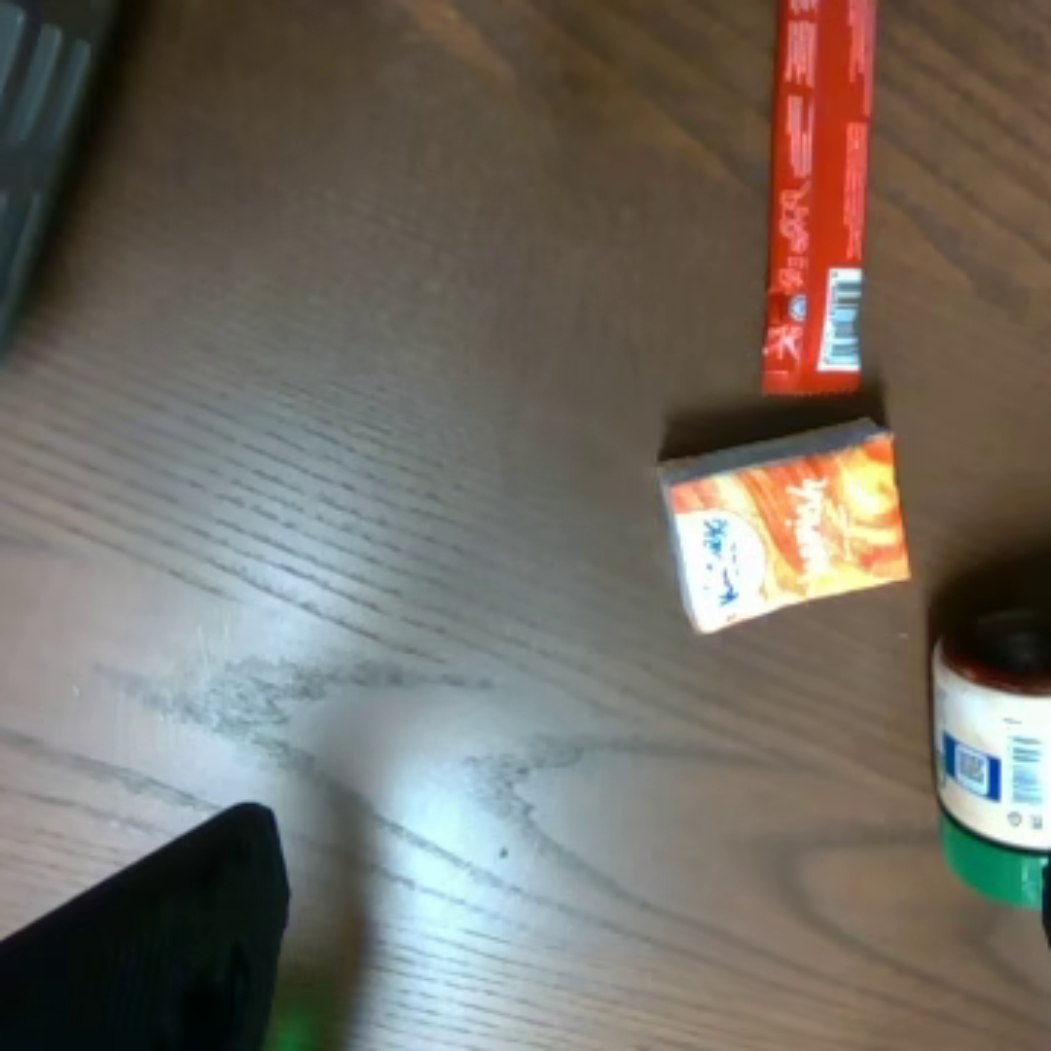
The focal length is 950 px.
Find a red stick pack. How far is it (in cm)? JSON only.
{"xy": [804, 100], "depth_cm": 28.3}
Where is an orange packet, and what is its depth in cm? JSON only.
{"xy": [783, 512], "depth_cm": 29.4}
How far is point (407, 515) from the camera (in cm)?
30.6
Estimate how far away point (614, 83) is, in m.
0.281
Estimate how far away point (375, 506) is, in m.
0.304
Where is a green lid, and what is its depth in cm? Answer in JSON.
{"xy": [1005, 871], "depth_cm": 31.8}
